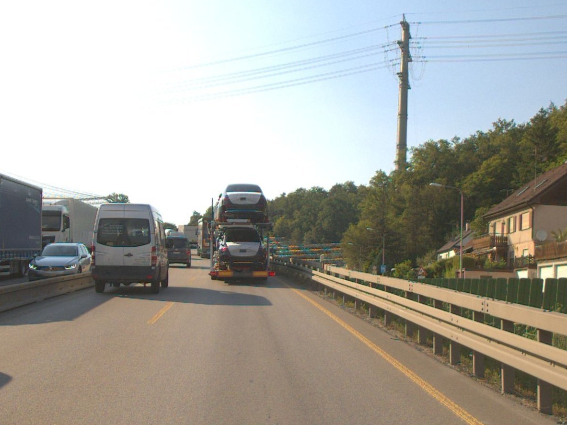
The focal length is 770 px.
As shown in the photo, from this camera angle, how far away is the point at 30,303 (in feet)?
60.9

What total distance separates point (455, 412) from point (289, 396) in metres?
1.66

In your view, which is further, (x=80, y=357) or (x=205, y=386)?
(x=80, y=357)

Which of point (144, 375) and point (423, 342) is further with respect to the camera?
point (423, 342)

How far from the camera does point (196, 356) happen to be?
10.3 metres

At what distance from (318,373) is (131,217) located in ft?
46.2

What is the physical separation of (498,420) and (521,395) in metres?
1.54

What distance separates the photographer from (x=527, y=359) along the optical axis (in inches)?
287

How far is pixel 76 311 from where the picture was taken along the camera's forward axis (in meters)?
16.7

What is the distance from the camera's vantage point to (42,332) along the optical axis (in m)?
13.0

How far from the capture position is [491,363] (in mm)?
9460

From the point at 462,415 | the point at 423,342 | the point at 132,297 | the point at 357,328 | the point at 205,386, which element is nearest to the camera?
the point at 462,415

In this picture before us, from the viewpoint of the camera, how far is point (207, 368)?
368 inches

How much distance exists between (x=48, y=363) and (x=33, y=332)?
11.6ft

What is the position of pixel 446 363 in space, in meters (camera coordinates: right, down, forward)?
(2.12, 1.87, 10.07)

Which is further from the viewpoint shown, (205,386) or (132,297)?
(132,297)

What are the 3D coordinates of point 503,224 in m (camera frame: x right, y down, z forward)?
(18.60, 0.97, 66.28)

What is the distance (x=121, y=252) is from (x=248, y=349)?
1172 cm

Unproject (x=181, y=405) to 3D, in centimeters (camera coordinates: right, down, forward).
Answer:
(-96, 173, 721)

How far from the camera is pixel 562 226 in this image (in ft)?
194

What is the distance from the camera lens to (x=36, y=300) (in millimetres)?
19034

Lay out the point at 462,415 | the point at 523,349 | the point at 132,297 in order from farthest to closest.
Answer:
the point at 132,297 > the point at 523,349 > the point at 462,415

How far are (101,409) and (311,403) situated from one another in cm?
199
